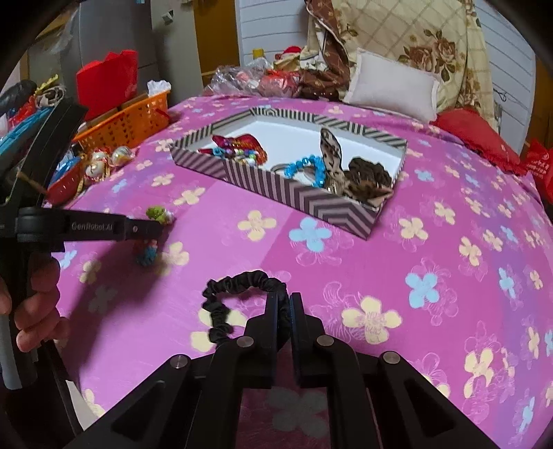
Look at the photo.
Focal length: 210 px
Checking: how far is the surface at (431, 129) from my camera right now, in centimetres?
Approximately 39.7 cm.
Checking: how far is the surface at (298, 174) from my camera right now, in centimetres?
Approximately 26.3 cm.
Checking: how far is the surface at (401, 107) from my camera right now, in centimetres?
Approximately 61.5 cm.
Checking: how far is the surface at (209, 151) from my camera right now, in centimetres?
Approximately 27.2 cm.
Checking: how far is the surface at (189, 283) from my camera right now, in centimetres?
Approximately 16.7 cm.
